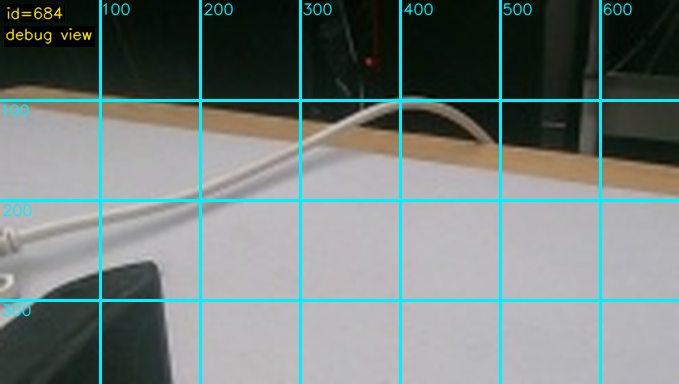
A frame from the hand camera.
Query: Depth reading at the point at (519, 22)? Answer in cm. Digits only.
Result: 197
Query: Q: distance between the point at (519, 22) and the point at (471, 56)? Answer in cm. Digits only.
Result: 17
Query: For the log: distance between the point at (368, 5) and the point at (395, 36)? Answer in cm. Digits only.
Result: 12
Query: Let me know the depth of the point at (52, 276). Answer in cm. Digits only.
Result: 37
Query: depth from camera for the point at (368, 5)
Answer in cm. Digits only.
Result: 214
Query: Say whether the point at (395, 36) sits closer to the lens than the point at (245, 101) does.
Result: No.
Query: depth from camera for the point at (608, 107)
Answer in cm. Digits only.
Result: 177
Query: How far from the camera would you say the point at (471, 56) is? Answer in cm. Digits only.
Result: 207
